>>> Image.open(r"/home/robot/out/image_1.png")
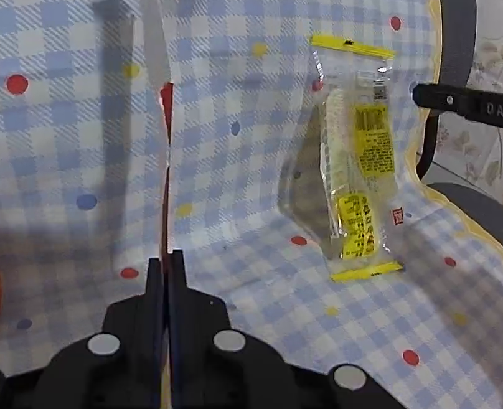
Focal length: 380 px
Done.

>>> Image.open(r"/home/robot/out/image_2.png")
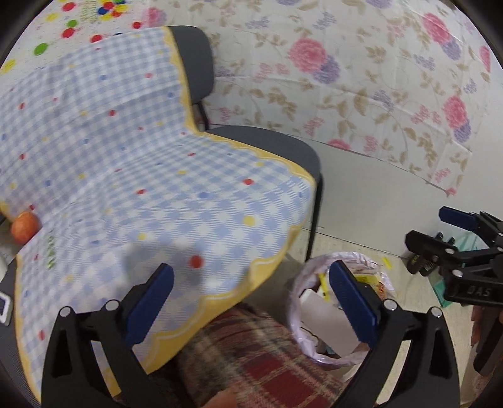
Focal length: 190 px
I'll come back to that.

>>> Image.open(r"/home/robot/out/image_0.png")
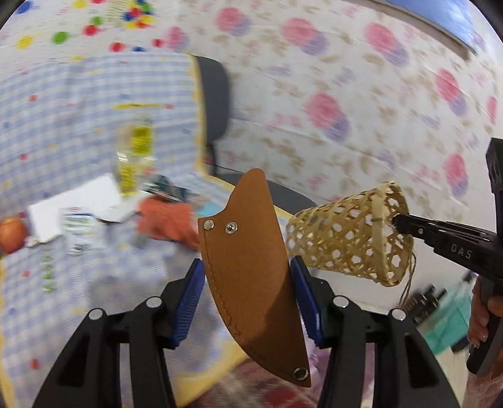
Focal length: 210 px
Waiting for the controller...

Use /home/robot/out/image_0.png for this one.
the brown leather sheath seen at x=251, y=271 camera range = 0.11 m
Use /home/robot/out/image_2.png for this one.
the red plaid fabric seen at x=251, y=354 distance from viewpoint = 0.15 m
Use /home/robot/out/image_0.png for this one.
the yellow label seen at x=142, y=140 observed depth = 0.40 m
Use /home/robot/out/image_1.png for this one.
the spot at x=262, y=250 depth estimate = 0.33 m
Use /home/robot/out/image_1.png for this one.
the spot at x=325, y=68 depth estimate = 0.32 m
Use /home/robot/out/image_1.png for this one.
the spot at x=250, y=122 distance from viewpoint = 0.31 m
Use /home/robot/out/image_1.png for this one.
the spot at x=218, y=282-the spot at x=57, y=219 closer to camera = the spot at x=57, y=219
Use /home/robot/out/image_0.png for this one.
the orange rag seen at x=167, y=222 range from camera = 0.28 m
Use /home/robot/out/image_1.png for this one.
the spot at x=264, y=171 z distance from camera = 0.35 m
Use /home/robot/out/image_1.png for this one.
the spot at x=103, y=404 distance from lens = 0.06 m
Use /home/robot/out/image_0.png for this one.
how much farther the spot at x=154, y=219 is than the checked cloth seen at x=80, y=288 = 0.10 m
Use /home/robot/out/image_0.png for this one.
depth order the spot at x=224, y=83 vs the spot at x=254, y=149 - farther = the spot at x=254, y=149
